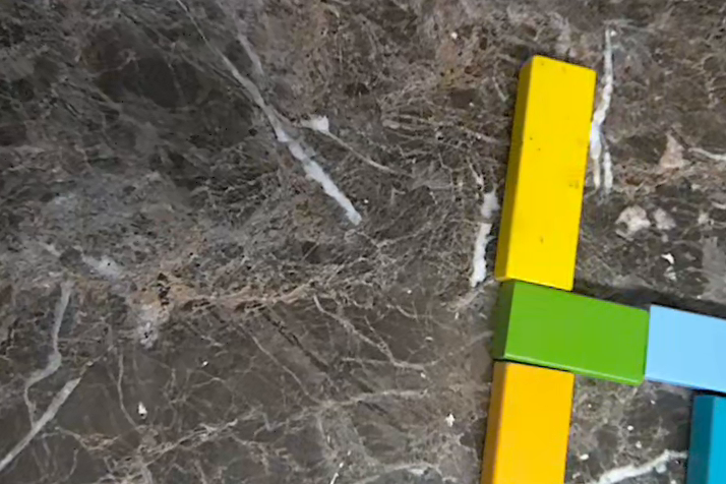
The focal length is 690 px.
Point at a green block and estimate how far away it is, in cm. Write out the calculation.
Position in the image: (565, 331)
Opposite edges: (495, 317), (645, 346)
Apparent size = sqrt((645 - 495)^2 + (346 - 317)^2) = 153 px
Actual size: about 6.5 cm
Distance = focal length * actual size / apparent size = 690 * 6.5 / 153 = 29.3 cm
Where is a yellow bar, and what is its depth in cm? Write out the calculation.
Position in the image: (559, 85)
Opposite edges: (532, 282), (560, 62)
Apparent size = sqrt((560 - 532)^2 + (282 - 62)^2) = 222 px
Actual size: about 8.9 cm
Distance = focal length * actual size / apparent size = 690 * 8.9 / 222 = 27.7 cm
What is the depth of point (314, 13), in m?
0.290
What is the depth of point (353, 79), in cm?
28.9
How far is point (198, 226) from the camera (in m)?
0.270
